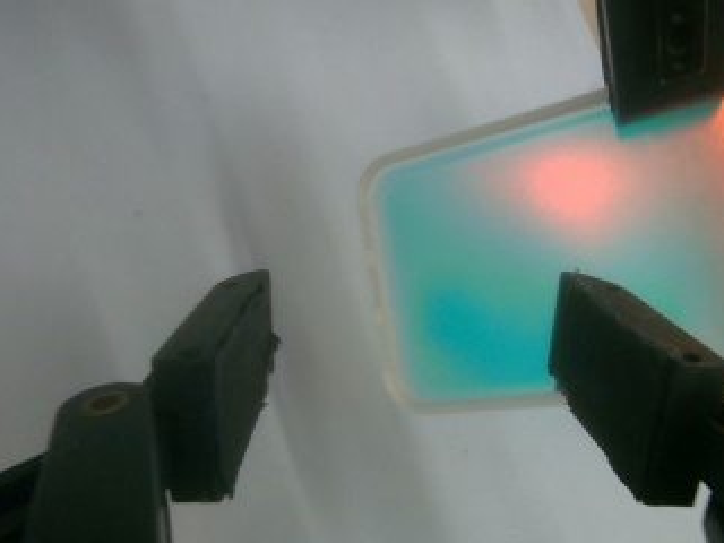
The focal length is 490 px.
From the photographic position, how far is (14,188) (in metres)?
0.151

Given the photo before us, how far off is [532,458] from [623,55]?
18.6 cm

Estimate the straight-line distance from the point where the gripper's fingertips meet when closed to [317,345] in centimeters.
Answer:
8.4

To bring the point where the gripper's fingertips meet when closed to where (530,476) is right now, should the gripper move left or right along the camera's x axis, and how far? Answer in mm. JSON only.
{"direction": "right", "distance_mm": 67}

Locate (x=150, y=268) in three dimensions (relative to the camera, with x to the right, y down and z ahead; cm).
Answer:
(-7.1, -0.1, 16.5)

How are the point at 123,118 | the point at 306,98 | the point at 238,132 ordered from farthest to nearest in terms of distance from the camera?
1. the point at 306,98
2. the point at 238,132
3. the point at 123,118

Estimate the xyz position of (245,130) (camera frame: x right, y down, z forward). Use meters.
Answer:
(-0.047, -0.057, 0.198)

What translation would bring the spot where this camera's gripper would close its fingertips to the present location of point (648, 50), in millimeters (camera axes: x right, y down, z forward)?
(49, -52, -12)

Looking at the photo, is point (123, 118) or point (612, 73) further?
point (123, 118)

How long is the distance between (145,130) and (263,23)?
0.079 meters

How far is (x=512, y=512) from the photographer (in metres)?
0.214

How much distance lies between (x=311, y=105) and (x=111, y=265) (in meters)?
0.110

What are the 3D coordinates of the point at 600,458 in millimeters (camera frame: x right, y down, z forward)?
(124, 97, 252)

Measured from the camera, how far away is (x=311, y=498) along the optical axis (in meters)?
0.171

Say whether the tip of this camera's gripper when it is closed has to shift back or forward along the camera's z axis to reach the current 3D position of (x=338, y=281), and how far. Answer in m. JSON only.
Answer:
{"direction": "forward", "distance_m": 0.089}

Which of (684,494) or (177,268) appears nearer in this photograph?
(684,494)

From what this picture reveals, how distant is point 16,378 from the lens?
0.138 meters

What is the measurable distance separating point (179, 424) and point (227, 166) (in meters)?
0.136

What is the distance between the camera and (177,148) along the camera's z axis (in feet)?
0.594

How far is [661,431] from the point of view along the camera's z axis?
0.223 ft

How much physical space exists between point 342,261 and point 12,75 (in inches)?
5.07

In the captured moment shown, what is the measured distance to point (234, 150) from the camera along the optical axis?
7.59 inches

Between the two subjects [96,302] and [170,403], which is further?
[96,302]

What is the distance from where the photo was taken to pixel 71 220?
15.6 centimetres

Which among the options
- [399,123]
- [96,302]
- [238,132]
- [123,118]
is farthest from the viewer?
[399,123]

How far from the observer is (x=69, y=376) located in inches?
5.70
